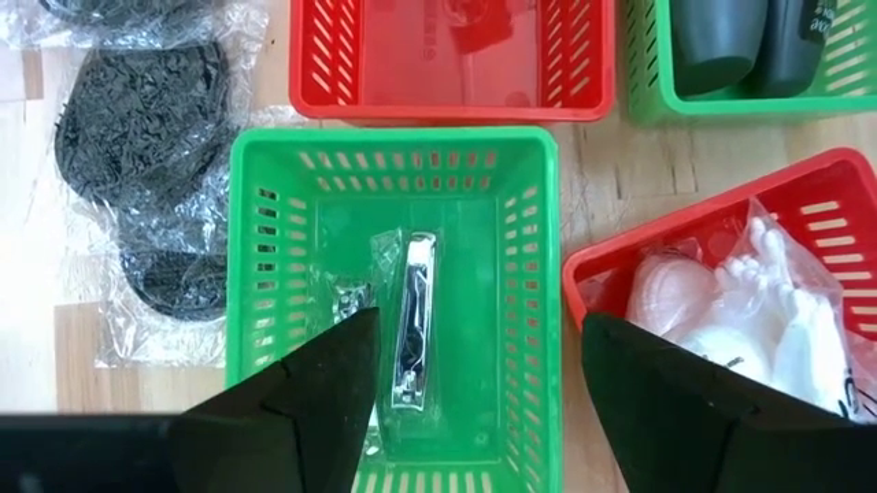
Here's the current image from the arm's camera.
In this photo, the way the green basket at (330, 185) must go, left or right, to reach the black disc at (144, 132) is left.
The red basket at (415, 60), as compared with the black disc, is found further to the right in the image.
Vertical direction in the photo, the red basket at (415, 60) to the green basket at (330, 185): down.
